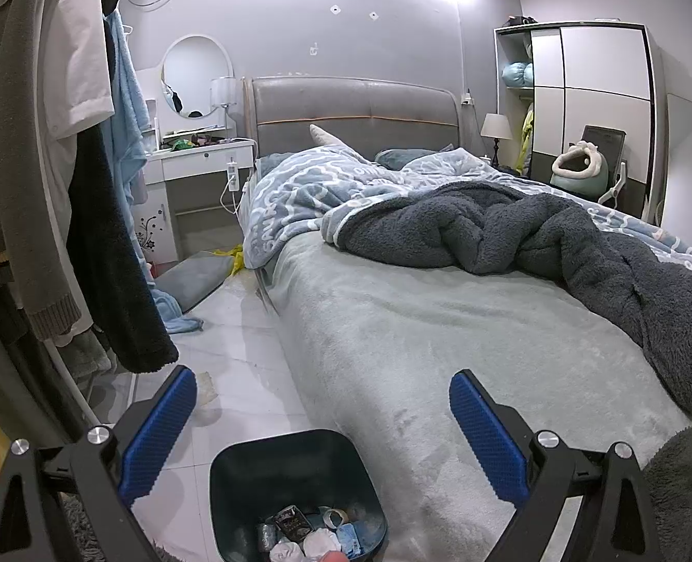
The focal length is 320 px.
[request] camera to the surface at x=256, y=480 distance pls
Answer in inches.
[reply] 17.9 in.
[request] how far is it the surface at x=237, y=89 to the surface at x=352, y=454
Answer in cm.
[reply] 181.4 cm.
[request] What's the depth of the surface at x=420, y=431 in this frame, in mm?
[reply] 297 mm.
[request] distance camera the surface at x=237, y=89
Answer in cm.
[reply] 147.9 cm.
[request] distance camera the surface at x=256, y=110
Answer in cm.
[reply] 154.2 cm.
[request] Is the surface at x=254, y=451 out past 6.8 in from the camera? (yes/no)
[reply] Yes.
